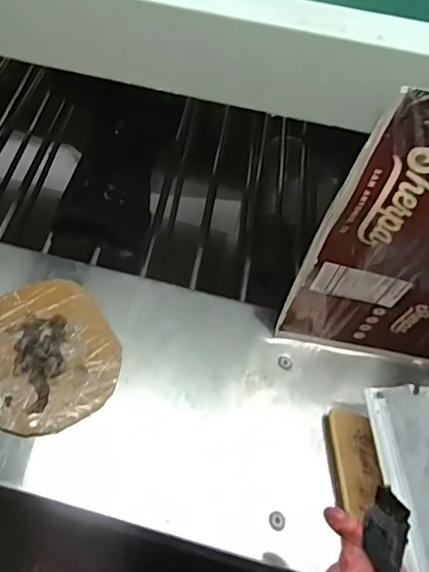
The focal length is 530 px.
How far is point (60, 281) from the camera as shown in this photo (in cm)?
59.2

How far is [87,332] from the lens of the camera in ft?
1.864

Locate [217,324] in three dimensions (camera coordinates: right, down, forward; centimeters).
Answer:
(0.0, 4.0, 62.6)

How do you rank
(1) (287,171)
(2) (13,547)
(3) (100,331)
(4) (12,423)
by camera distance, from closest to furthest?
(4) (12,423), (3) (100,331), (1) (287,171), (2) (13,547)

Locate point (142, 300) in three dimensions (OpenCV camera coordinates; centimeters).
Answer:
(-8.5, 1.4, 61.1)

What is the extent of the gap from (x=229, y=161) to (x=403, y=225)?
282 millimetres

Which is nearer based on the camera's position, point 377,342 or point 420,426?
point 420,426

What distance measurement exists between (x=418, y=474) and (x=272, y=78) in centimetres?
35.4

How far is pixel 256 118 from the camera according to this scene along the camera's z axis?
0.635 meters

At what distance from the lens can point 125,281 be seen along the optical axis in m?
0.618

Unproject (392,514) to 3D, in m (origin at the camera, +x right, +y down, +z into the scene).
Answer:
(0.106, 0.136, 0.381)

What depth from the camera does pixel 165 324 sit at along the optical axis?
60.5cm

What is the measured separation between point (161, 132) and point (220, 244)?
17.3cm

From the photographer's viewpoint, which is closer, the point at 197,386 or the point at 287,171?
the point at 197,386

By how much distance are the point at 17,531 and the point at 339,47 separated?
1060 mm

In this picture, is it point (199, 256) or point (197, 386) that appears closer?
point (197, 386)

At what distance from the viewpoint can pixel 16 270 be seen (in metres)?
0.613

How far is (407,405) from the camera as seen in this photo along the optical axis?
547 mm

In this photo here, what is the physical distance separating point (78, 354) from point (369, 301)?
0.969 ft

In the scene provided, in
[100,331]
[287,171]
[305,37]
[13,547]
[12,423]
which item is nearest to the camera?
[305,37]

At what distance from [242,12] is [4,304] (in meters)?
0.389

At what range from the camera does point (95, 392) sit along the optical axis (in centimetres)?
54.2

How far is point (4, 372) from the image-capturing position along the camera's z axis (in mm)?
527
